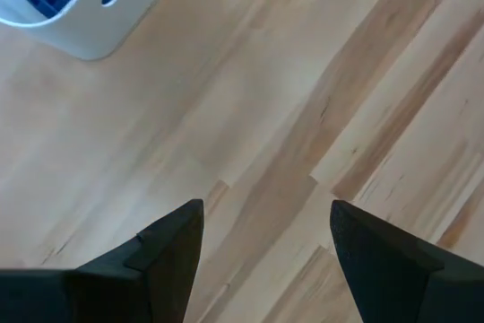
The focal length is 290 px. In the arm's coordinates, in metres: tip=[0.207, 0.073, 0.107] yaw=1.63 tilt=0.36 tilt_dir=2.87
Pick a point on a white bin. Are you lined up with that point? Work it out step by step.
White bin: at (89, 28)
Going straight down, the gripper lands at: (240, 187)
Error right in the picture ≈ -0.093 m
Error up in the picture ≈ 0.098 m
Picture right, in the arm's axes = (cos(yaw), sin(yaw)) = (cos(1.63), sin(1.63)) = (-0.059, 0.998)
Picture up, in the arm's axes = (-sin(yaw), cos(yaw)) = (-0.998, -0.059)
Move = error right * picture right + error up * picture up = -0.093 * (-0.059, 0.998) + 0.098 * (-0.998, -0.059) = (-0.092, -0.099) m
Goal = tip + move = (0.207, 0.073) + (-0.092, -0.099) = (0.115, -0.026) m
Distance to move = sqrt((-0.092)^2 + (-0.099)^2) = 0.135 m
Lined up (within 0.02 m)? 0.135 >= 0.02, so no
